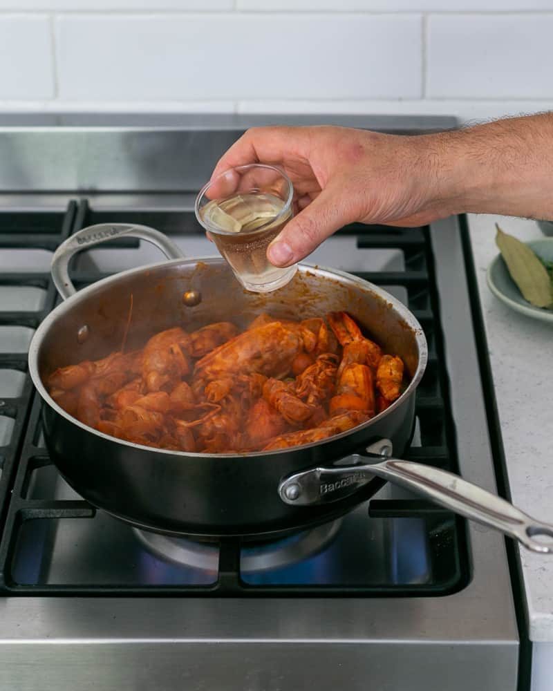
What's the grasp width for the clear drinking glass?
Around 65 mm

Tell me the actual length of the clear drinking glass.
Around 92 mm

Find the distance between the clear drinking glass and the camera.
Around 1047 mm

